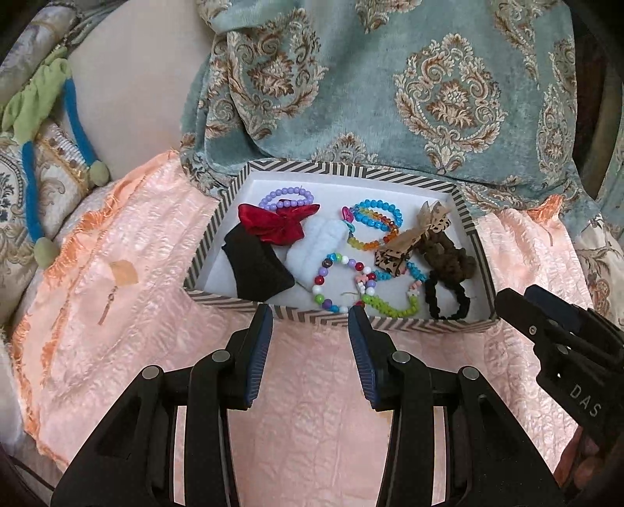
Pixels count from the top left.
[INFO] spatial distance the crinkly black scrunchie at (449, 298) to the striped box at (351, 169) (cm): 22
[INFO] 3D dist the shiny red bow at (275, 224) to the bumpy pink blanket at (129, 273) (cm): 22
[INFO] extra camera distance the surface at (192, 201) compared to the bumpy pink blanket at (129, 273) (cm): 8
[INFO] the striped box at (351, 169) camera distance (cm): 33
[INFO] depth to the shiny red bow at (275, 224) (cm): 26
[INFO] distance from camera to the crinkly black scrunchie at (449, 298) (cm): 23
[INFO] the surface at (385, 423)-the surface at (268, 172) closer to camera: surface at (385, 423)
